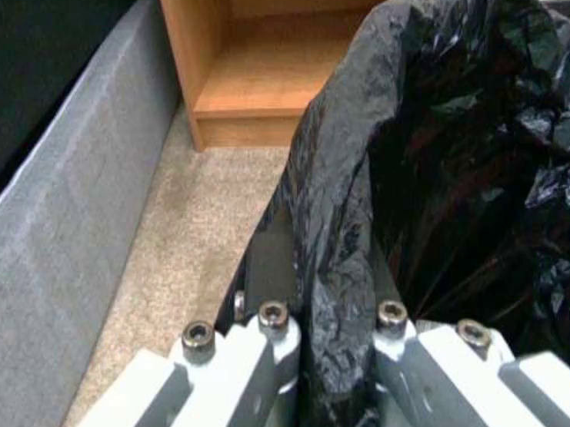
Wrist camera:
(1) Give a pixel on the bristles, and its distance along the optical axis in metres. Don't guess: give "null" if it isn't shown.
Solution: null
